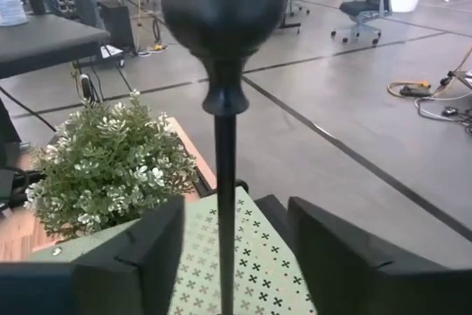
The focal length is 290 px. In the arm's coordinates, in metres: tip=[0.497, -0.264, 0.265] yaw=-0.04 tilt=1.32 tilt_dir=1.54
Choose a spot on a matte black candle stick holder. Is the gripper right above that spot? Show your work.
Matte black candle stick holder: at (222, 27)
Where the gripper would land: below the picture
Gap right in the picture ≈ -0.006 m
Gap up in the picture ≈ -0.010 m (measured parallel to the ground, though from here the point appears above the landing spot)
Picture right, in the arm's axes = (cos(yaw), sin(yaw)) = (cos(-0.04), sin(-0.04)) = (0.999, -0.040)
Picture up, in the arm's axes = (-sin(yaw), cos(yaw)) = (0.040, 0.999)
Move = gap right · picture right + gap up · picture up = -0.006 · (0.999, -0.040) + (-0.010) · (0.040, 0.999) = (-0.006, -0.010) m
Goal = tip + move = (0.497, -0.264) + (-0.006, -0.010) = (0.491, -0.274) m
Distance to move = √((-0.006)² + (-0.010)²) = 0.012 m
Lined up (within 0.02 m)? 0.012 < 0.02, so yes
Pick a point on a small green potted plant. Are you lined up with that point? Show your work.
Small green potted plant: at (117, 164)
Where the gripper would land: below the picture
Gap right in the picture ≈ -0.107 m
Gap up in the picture ≈ 0.153 m
Picture right, in the arm's axes = (cos(yaw), sin(yaw)) = (cos(-0.04), sin(-0.04)) = (0.999, -0.040)
Picture up, in the arm's axes = (-sin(yaw), cos(yaw)) = (0.040, 0.999)
Move = gap right · picture right + gap up · picture up = -0.107 · (0.999, -0.040) + 0.153 · (0.040, 0.999) = (-0.101, 0.157) m
Goal = tip + move = (0.497, -0.264) + (-0.101, 0.157) = (0.396, -0.107) m
Distance to move = √((-0.101)² + 0.157²) = 0.187 m
Lined up (within 0.02 m)? 0.187 ≥ 0.02, so no
